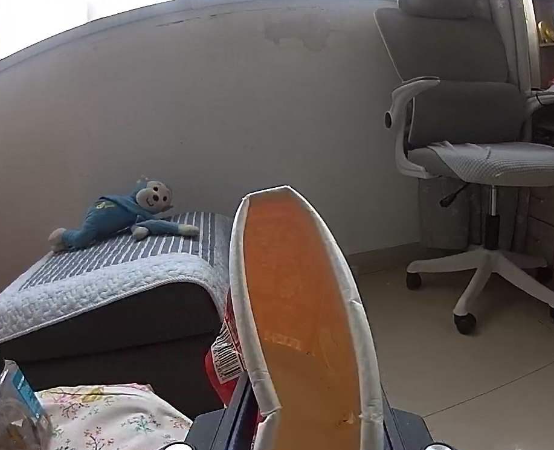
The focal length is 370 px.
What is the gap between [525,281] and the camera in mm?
934

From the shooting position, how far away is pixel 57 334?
61.6cm

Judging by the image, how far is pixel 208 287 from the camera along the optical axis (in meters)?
0.640

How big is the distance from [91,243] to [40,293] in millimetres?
278

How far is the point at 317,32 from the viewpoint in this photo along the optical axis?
116.6cm

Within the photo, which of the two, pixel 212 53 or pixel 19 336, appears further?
pixel 212 53

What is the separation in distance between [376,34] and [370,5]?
0.401ft

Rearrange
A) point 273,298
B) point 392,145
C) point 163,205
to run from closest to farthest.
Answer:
point 273,298, point 163,205, point 392,145

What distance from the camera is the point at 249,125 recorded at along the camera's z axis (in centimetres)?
121.0

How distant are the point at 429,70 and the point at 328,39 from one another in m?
0.353

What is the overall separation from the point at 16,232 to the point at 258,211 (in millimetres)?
1397

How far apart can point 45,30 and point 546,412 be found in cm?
186.2

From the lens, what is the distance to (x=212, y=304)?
0.647m

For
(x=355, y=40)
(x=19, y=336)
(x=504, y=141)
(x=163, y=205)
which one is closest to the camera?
(x=19, y=336)

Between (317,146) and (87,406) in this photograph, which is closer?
(87,406)

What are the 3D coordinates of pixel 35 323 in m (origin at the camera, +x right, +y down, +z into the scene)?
(-0.479, 0.167, 0.604)

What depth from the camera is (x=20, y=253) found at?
115.4 centimetres

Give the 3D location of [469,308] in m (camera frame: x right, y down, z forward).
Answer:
(0.534, 0.218, 0.923)

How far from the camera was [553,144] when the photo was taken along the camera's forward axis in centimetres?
107.8

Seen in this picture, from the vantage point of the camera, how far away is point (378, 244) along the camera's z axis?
4.558 feet

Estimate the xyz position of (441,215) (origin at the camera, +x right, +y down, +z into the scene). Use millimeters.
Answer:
(597, -49, 1276)

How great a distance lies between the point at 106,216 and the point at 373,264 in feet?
3.127

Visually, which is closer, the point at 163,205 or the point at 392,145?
the point at 163,205
